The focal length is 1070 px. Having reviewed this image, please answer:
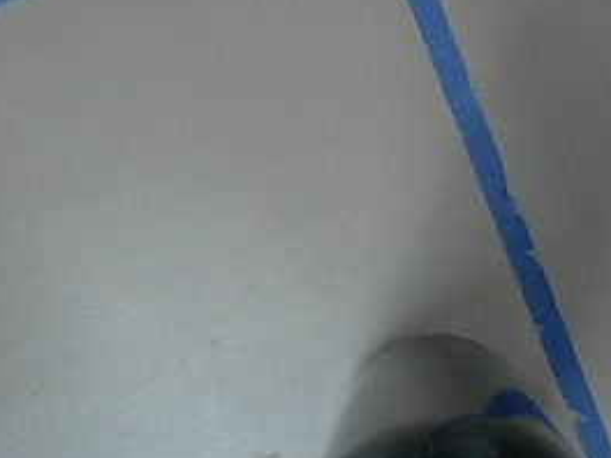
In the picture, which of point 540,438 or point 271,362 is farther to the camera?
point 271,362

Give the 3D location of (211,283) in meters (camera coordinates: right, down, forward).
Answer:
(-0.032, 0.019, 0.372)

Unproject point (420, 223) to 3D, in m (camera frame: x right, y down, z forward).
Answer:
(0.039, -0.002, 0.366)

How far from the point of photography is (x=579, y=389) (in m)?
0.364

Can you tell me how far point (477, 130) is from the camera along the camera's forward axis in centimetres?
36.2

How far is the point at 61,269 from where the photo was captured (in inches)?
14.80

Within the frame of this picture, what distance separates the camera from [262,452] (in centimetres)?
37.4

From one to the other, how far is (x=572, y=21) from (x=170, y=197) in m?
0.147

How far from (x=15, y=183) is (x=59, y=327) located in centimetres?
5.0

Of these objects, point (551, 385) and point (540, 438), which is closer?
point (540, 438)

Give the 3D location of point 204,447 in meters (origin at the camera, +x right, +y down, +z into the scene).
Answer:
(-0.036, 0.077, 0.376)

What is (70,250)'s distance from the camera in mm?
375

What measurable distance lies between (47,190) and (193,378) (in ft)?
0.262

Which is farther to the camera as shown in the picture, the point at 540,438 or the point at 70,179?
the point at 70,179

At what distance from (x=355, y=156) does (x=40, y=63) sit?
0.354 ft

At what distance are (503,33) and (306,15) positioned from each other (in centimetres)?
6.5

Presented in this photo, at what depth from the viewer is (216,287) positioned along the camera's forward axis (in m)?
0.372

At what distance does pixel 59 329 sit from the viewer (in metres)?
0.377

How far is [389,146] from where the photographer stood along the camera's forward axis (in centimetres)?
36.5

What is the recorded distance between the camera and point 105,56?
1.215 feet

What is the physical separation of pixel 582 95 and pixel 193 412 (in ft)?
0.565
